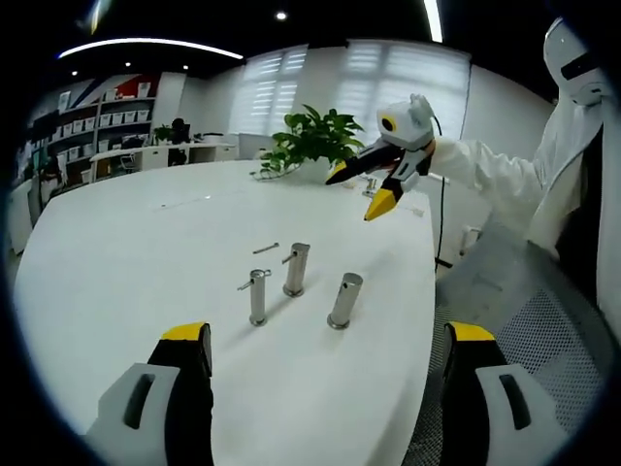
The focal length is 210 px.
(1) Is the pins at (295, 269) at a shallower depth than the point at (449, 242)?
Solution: Yes
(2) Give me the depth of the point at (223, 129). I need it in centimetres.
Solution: That's 352.7cm.
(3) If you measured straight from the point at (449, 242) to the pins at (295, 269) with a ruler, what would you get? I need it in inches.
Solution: About 94.7in.
